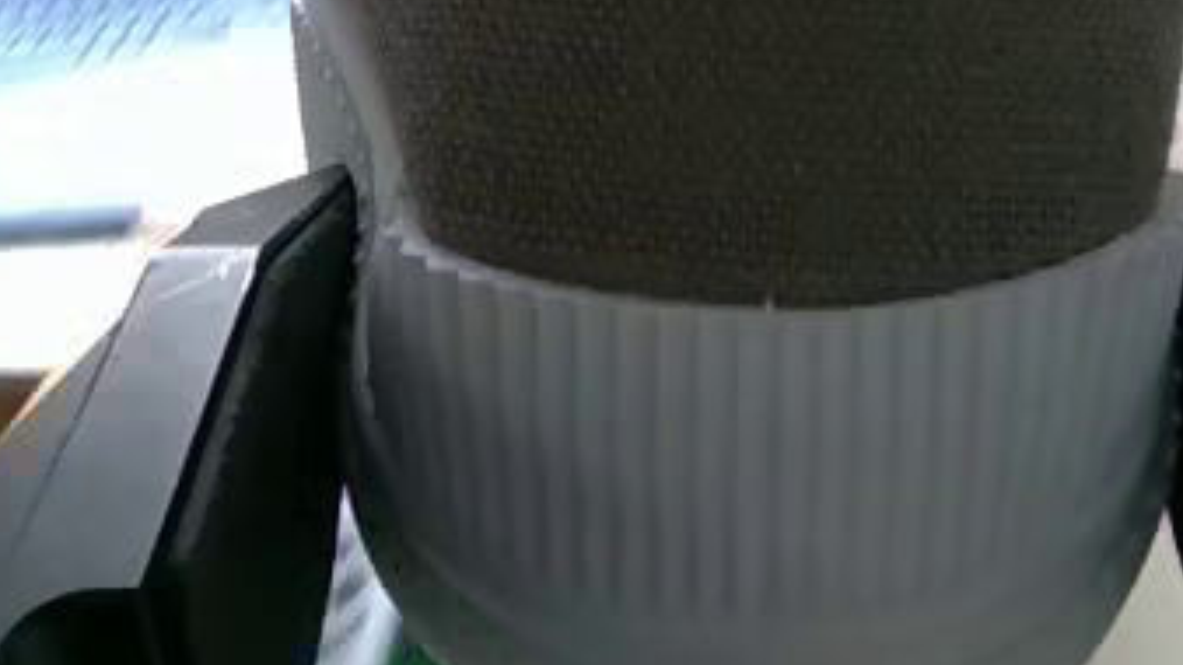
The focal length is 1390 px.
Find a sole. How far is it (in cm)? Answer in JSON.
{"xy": [733, 551], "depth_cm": 7.7}
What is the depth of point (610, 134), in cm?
7.6
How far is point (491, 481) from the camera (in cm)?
8.0
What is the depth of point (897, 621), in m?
0.079
